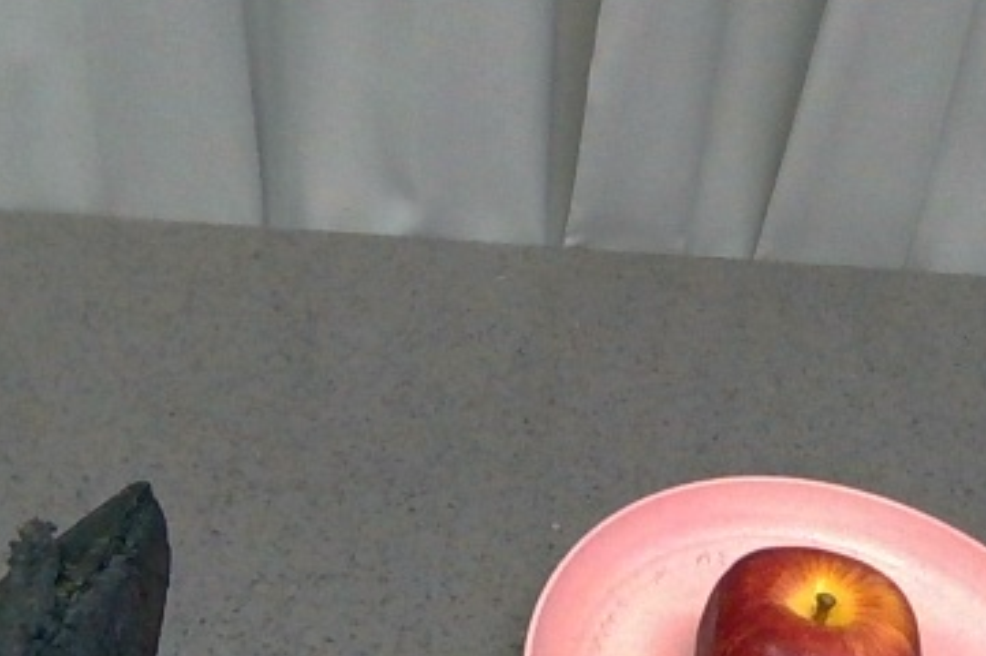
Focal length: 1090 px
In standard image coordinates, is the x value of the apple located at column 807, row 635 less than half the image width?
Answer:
no
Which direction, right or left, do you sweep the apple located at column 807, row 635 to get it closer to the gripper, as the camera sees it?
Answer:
left
